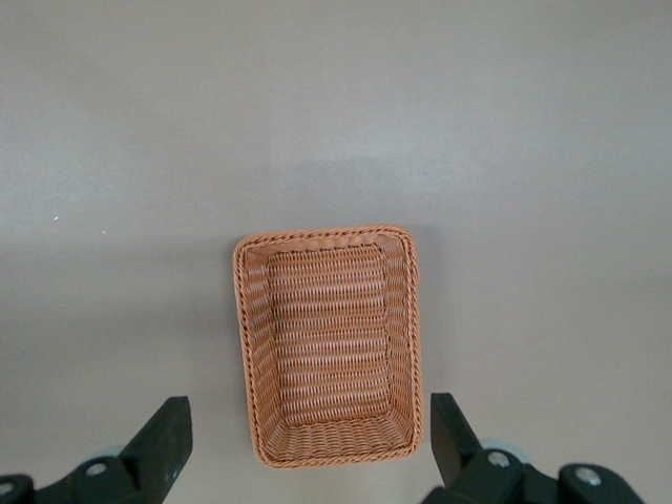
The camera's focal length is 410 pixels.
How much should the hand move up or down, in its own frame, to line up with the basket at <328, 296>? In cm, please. down: 5 centimetres
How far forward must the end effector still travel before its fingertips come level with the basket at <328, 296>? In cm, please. 44 centimetres
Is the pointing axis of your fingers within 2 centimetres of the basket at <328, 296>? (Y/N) N
